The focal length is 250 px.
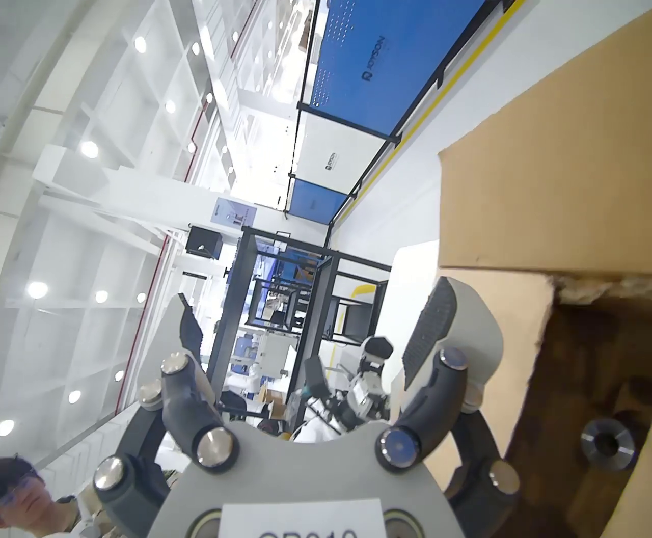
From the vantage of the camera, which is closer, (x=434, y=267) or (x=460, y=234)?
(x=460, y=234)

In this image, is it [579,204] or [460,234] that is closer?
[579,204]

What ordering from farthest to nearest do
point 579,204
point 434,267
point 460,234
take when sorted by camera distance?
point 434,267, point 460,234, point 579,204

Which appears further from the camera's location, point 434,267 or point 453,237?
point 434,267

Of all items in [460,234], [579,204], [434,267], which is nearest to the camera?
[579,204]

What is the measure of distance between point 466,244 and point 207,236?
3.368 meters

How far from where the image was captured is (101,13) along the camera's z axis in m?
2.720

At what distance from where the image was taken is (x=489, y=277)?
0.194 m

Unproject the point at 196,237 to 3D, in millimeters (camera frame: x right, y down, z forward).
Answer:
(-1573, -332, 3159)

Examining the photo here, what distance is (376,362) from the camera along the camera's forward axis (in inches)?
16.87

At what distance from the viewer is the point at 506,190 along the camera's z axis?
0.580 ft

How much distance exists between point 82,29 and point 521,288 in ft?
16.546

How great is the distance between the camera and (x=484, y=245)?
0.200 meters

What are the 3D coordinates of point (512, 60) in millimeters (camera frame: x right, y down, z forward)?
(1075, -1121, 1224)

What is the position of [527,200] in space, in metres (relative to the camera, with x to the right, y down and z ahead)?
(0.143, -0.043, 0.160)

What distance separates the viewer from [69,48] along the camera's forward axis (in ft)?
8.831

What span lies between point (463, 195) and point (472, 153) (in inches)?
1.47

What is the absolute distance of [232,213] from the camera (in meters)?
3.206

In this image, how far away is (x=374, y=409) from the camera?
14.99 inches

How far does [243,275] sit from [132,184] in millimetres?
3432

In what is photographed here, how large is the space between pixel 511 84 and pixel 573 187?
1669mm

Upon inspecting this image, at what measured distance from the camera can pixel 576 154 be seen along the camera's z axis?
126 millimetres

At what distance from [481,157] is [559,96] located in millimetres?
70
